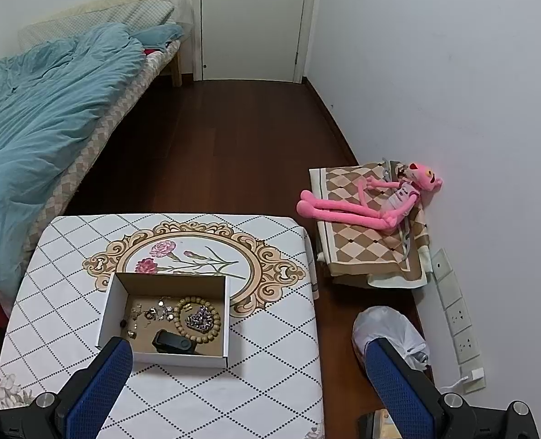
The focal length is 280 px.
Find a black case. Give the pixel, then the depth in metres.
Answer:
(174,341), 0.331 metres

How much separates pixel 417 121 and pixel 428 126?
71 mm

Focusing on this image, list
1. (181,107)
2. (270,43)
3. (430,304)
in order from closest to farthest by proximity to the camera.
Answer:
(430,304)
(181,107)
(270,43)

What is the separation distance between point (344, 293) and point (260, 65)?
2.044m

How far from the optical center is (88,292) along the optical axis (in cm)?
41.0

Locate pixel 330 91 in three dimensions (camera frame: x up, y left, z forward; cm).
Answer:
(88.5, -41.7, 175.6)

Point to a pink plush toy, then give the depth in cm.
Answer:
[368,209], 92.8 cm

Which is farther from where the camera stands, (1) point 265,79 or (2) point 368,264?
(1) point 265,79

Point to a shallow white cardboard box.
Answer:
(111, 309)

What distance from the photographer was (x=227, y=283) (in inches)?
14.98

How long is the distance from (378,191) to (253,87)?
161.7cm

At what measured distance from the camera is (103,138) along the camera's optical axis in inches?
31.80

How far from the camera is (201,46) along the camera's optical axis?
1.968m

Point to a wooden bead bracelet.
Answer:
(186, 303)

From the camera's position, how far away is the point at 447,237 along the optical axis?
2.434 ft

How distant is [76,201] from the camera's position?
3.740 feet

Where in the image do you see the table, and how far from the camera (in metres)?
[204,414], 0.311 metres

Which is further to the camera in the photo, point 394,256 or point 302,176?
point 302,176

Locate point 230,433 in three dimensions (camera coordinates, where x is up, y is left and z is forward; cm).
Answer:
(-28.8, 4.9, 29.7)

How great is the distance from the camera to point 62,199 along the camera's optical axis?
589 millimetres

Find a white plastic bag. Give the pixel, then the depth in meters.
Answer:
(387, 328), 0.752 meters

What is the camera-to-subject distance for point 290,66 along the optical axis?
2204 millimetres

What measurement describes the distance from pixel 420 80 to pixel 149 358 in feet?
3.589
